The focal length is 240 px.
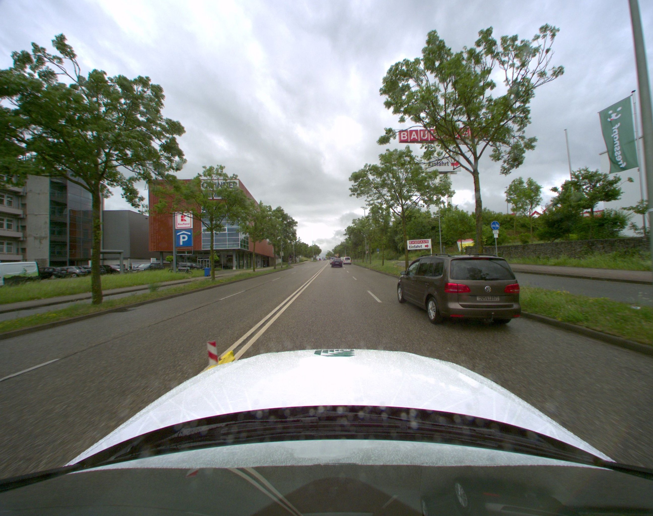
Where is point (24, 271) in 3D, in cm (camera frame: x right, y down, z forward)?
(-2209, 105, 1759)

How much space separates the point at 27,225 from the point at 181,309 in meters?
66.2

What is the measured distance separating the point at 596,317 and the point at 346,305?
5709 millimetres

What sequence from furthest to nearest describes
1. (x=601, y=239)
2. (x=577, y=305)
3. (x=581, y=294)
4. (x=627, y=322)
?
(x=601, y=239), (x=581, y=294), (x=577, y=305), (x=627, y=322)

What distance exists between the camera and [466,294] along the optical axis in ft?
14.6

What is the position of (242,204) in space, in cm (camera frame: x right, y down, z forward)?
(-703, -410, 1949)

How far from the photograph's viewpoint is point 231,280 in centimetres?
2000

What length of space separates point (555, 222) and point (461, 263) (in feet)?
60.4

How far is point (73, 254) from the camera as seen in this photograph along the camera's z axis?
52634 mm

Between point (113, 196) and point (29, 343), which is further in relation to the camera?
point (113, 196)

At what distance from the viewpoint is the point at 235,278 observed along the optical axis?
22030 millimetres

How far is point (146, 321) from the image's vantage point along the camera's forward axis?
23.1ft

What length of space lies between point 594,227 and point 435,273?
16912 mm

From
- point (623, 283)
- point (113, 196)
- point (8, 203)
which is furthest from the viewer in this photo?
point (8, 203)

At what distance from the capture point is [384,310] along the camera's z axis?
718 centimetres

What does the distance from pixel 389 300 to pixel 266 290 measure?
680cm

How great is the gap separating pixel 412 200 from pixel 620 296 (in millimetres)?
14275

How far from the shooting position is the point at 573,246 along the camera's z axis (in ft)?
49.9

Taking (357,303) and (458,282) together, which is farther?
(357,303)

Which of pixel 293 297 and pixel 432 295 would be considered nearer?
pixel 432 295

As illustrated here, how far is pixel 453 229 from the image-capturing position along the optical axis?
29118 millimetres

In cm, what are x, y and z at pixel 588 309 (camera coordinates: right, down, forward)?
(551, 112, 522)

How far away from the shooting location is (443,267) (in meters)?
5.38
